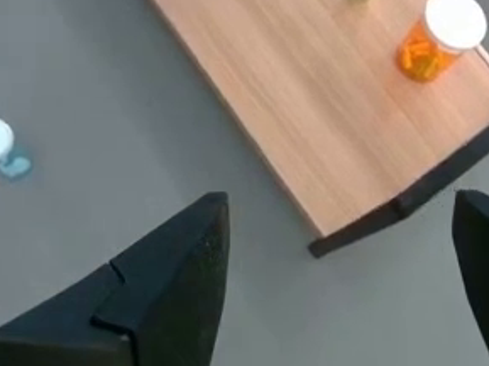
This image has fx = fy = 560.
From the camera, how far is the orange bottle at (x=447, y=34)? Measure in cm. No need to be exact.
Around 37 cm

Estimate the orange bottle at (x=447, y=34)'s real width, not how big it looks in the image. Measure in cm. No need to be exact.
Around 4 cm

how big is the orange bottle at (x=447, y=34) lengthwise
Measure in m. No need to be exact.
Around 0.07 m

